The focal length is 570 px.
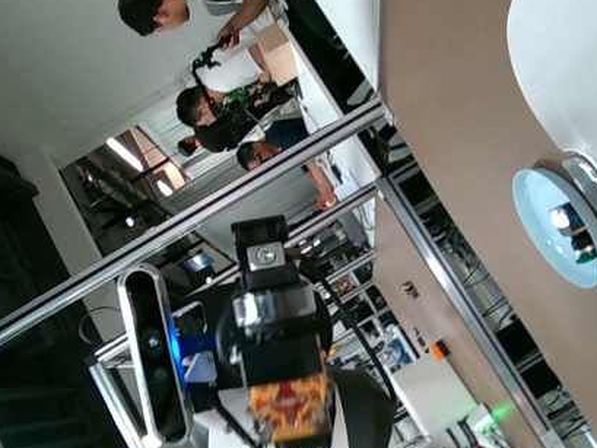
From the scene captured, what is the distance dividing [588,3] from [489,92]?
54.3 centimetres

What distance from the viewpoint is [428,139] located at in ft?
3.768

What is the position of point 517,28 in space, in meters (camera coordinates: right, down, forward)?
(0.125, -0.111, 0.322)

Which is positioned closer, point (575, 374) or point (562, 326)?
point (562, 326)

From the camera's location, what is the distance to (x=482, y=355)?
197.7 cm

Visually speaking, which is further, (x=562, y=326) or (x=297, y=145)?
(x=297, y=145)

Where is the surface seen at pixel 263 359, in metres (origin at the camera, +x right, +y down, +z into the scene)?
(-0.021, 0.082, 0.337)

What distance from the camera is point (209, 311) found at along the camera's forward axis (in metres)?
0.375

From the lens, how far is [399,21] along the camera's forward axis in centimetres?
95.9

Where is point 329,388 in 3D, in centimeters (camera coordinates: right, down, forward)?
(2.0, 10.8, 36.0)

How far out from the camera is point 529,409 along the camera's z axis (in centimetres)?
184.4

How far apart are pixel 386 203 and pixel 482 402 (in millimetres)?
1046

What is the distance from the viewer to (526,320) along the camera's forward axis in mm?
1173

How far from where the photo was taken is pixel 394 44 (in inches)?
41.08

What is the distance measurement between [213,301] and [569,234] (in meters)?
0.515

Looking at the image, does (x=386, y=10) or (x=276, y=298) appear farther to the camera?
(x=386, y=10)

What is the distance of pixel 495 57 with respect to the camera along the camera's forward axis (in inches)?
27.90

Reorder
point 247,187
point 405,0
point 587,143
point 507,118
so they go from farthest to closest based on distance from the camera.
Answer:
point 247,187 > point 405,0 > point 507,118 > point 587,143

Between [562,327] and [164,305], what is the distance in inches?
33.58

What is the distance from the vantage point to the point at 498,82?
73.5 cm

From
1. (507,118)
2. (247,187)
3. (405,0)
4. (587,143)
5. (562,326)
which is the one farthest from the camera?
(247,187)

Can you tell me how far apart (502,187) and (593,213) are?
254 millimetres

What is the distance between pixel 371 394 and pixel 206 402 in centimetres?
12.5
